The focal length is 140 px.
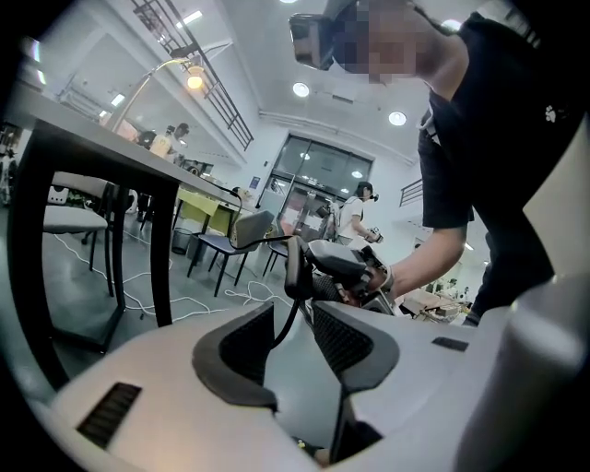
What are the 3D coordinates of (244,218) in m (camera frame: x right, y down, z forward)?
(-0.349, -0.114, 0.928)

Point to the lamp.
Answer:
(194, 81)

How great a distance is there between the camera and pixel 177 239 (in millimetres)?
1328

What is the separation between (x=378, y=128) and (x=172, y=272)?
625.0cm

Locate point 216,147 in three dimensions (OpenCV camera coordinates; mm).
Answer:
(-2461, -2723, 3589)

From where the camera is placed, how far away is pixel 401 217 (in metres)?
3.715

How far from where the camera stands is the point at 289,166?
4868 millimetres

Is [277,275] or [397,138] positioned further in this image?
[397,138]

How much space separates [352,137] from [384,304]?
18.800ft

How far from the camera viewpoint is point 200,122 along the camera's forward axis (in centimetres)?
230.9

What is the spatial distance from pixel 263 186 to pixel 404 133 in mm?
5259

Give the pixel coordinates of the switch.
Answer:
(293,268)

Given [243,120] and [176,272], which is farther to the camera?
[243,120]

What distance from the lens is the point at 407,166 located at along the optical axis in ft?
13.776

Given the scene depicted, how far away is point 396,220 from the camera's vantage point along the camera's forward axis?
3933 mm

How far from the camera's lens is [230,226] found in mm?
1856

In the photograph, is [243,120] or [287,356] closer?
[287,356]

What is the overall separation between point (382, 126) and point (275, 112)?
386.1 centimetres

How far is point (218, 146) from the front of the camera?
3.393 metres
